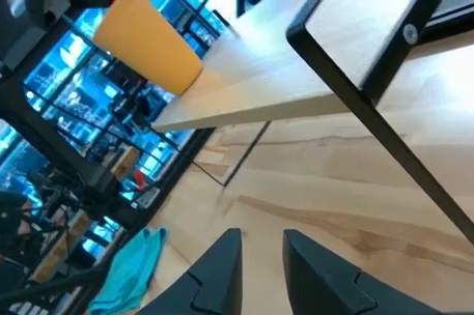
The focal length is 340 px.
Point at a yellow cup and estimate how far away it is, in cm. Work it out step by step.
Pixel: (137, 35)
Endpoints: (134, 70), (167, 21)
Size in pixels = sqrt((167 - 134)^2 + (70 - 21)^2) = 59 px
Real size: about 7.1 cm
Depth = focal length * real size / size in pixels = 340 * 7.1 / 59 = 40.9 cm
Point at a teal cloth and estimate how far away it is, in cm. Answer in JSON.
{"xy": [118, 298], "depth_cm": 56.4}
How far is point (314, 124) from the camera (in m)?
0.444
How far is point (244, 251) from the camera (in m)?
0.391
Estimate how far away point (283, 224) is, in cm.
36.5
